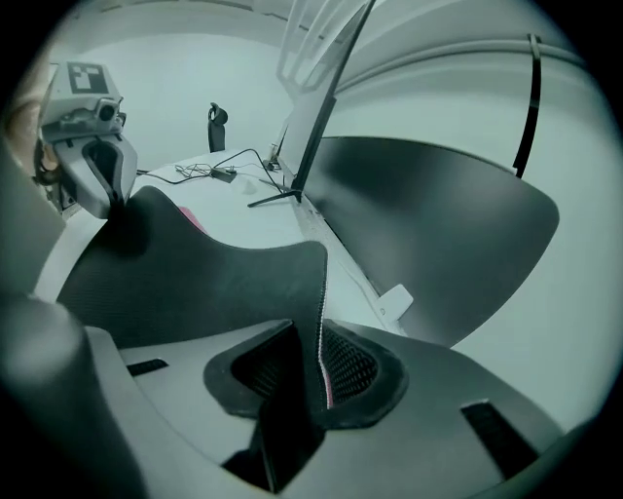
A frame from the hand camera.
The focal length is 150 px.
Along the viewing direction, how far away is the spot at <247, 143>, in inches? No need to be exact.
74
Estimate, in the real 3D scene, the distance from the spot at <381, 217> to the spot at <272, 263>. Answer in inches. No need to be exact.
8
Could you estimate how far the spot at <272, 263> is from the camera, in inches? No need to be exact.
6
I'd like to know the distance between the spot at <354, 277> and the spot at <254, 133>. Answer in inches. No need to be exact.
99
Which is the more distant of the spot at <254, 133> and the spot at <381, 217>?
spot at <254, 133>
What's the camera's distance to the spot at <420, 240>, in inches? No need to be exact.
7
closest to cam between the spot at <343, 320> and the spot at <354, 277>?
spot at <343, 320>
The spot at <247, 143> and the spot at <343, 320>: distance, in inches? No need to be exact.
101
